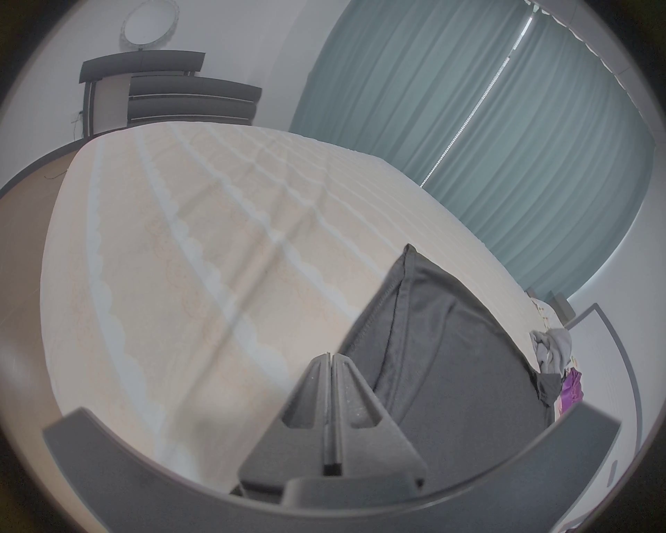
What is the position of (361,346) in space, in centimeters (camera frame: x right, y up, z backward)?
(2.3, -6.2, -13.2)

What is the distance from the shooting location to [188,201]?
14.7cm

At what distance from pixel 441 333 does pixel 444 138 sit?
5.179ft

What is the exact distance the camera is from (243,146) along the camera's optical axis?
28.9 cm

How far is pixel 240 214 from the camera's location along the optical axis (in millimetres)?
168

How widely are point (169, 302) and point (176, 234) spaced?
0.063m

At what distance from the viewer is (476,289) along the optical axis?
32.6 centimetres

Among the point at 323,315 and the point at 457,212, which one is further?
the point at 457,212

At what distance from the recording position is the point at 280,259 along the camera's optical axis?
0.155m

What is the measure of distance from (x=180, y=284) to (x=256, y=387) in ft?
0.278

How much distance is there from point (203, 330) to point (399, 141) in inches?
68.19

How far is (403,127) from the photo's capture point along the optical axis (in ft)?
3.954

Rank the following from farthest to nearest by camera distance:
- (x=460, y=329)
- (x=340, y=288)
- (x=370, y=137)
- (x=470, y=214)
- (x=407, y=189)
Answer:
(x=370, y=137), (x=470, y=214), (x=407, y=189), (x=460, y=329), (x=340, y=288)

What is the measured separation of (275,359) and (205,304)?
0.194 feet

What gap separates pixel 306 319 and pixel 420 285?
158 millimetres

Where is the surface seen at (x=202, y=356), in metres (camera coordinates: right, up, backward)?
(-0.075, -0.052, -0.083)

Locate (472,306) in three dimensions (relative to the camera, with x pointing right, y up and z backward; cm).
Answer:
(23.2, -6.6, -24.7)

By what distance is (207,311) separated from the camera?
101mm

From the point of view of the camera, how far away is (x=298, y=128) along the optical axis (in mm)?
1763

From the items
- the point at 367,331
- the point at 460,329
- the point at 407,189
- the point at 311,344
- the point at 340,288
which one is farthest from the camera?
the point at 407,189

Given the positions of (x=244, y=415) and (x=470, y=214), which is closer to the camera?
(x=244, y=415)

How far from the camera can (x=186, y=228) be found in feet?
0.421

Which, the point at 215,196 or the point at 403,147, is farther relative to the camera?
the point at 403,147
